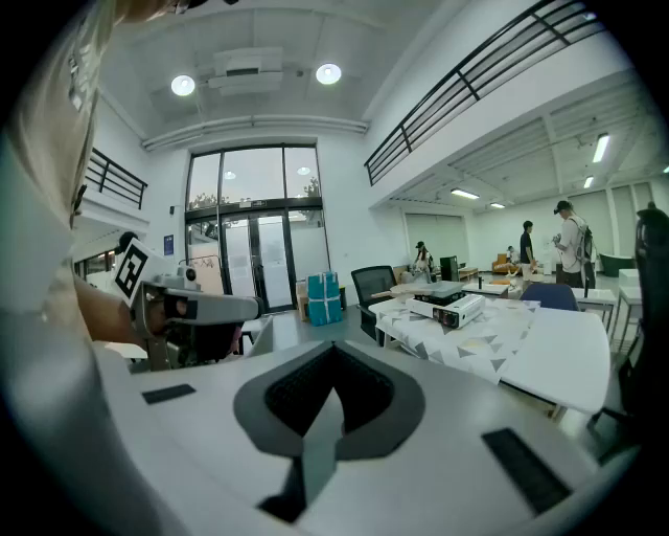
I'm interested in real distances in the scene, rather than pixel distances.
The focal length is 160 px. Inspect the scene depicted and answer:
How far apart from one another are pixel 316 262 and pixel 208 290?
262.3 centimetres

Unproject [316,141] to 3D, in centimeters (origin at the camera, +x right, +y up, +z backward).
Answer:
(-48.1, 335.2, -364.9)

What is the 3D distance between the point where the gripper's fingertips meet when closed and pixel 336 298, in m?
2.64

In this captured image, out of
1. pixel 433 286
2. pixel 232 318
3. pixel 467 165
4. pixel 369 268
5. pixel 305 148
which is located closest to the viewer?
pixel 232 318

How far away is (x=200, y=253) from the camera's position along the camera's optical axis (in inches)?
117.34

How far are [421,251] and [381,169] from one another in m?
2.28

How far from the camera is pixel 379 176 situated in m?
3.39

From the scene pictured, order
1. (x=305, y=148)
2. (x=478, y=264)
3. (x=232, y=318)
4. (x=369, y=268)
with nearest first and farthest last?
1. (x=232, y=318)
2. (x=369, y=268)
3. (x=305, y=148)
4. (x=478, y=264)

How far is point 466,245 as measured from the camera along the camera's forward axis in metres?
4.76

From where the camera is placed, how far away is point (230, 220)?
3.23m

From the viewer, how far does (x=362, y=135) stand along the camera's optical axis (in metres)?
3.86

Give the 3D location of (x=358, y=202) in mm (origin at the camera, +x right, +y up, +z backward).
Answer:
(609, 1568, -3795)

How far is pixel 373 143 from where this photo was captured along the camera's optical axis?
135.11 inches

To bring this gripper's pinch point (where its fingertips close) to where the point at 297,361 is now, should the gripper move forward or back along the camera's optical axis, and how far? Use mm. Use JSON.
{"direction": "back", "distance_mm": 31}

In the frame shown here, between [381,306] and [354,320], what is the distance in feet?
5.82

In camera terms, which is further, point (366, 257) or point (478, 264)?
point (478, 264)

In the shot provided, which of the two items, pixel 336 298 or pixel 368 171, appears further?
pixel 368 171

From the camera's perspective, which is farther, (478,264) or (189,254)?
(478,264)

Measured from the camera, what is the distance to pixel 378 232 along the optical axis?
3.92m

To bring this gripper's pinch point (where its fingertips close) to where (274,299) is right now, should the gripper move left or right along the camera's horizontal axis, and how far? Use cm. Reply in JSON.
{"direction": "left", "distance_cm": 138.4}

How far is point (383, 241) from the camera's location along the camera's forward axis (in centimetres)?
394.4

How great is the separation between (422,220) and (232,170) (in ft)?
17.80

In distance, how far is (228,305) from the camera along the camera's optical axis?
0.444ft

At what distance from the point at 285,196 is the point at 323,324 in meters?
3.01

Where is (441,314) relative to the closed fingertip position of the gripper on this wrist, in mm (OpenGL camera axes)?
(471, -162, -479)

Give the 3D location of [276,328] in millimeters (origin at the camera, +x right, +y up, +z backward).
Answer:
(-1013, -1121, -2580)

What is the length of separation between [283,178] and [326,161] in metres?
1.18
